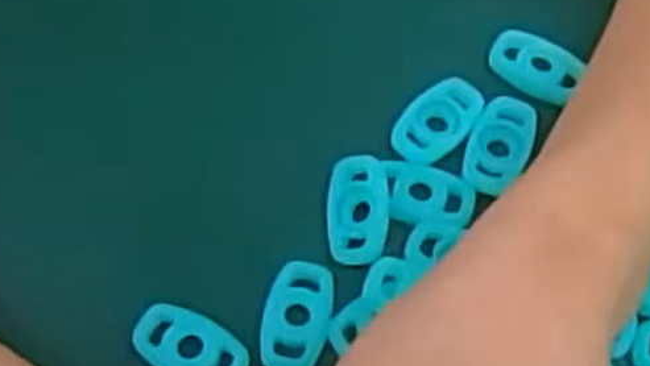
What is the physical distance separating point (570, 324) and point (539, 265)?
0.014 m

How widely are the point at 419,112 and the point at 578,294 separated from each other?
0.346ft

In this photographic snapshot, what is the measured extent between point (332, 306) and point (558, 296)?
0.272ft

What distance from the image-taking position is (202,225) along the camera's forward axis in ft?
1.129

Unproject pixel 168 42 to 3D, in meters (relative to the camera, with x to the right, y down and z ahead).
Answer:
(-0.053, -0.047, 0.352)

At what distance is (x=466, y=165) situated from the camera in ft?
1.033

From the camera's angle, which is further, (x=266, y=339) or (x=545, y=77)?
(x=545, y=77)

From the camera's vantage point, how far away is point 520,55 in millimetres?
332

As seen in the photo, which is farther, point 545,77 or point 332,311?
point 545,77

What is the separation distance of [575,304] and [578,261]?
0.035 ft

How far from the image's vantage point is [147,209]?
0.339 m

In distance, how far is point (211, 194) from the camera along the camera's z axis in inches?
13.71

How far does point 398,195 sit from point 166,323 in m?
0.076

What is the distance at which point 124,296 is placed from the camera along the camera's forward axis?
1.077 feet

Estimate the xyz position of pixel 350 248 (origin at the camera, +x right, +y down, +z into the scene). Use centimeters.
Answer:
(0.7, 1.9, 30.2)

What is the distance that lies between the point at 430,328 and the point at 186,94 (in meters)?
0.159

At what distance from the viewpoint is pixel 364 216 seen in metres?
0.308

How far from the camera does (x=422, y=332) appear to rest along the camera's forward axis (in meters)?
0.221

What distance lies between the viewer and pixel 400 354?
219 mm

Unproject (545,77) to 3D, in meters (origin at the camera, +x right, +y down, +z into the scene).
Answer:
(0.070, -0.034, 0.332)

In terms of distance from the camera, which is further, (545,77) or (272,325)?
(545,77)
